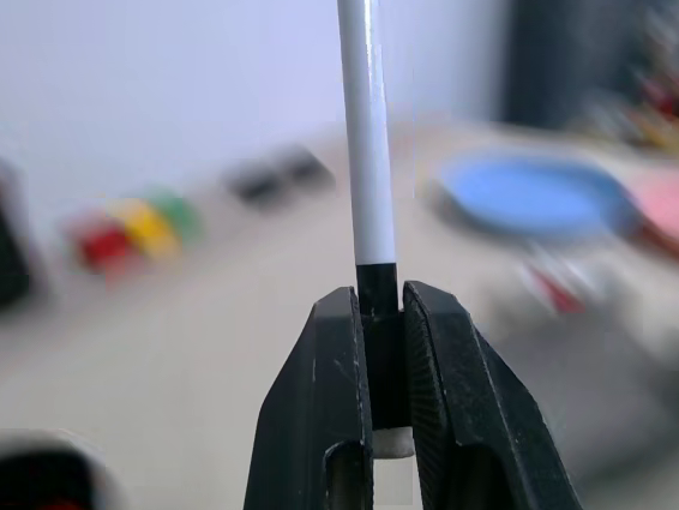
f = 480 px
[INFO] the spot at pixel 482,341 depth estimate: 7.6 cm
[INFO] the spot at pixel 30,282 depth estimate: 42.8 cm
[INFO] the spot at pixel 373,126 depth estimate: 9.7 cm
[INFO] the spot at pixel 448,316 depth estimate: 8.0 cm
